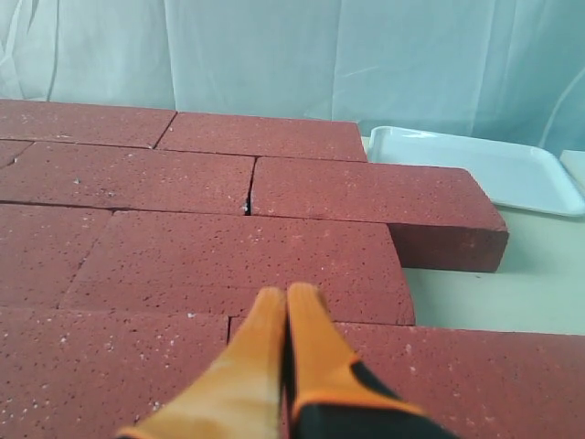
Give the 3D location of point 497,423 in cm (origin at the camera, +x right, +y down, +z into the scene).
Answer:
(11.1, 12.0, 24.4)

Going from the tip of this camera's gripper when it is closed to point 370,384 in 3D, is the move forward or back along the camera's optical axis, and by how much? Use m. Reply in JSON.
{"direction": "back", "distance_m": 0.046}

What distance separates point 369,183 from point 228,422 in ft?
1.353

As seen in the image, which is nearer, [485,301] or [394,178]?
[485,301]

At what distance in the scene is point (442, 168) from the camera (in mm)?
499

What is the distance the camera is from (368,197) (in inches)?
17.25

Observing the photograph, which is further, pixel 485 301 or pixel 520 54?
pixel 520 54

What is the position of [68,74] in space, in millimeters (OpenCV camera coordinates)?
(-354, -200, 723)

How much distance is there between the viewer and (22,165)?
0.448m

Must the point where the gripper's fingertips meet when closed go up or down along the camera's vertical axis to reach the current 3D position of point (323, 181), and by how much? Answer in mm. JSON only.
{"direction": "up", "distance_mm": 51}

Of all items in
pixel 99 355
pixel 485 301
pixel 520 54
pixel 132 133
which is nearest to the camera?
pixel 99 355

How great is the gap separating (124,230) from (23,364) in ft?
0.431

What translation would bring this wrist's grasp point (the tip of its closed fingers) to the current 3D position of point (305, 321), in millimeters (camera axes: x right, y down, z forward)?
(4, -6, -24)

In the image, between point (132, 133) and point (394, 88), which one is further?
point (394, 88)

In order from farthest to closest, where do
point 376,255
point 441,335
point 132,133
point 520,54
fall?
point 520,54, point 132,133, point 376,255, point 441,335

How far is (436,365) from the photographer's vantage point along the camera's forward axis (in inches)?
10.78

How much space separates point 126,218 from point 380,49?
18.19 inches

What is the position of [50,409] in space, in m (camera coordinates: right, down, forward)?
(-0.123, 0.107, 0.233)

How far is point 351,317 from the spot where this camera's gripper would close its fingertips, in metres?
0.190

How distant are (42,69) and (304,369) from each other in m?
0.792

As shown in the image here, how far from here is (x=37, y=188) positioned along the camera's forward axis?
411 millimetres

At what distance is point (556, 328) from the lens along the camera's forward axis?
1.228ft

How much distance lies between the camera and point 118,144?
1.652 ft

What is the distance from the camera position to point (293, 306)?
4.04 inches

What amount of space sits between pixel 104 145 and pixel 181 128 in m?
0.094

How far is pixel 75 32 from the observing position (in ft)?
2.258

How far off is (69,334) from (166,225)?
12.2cm
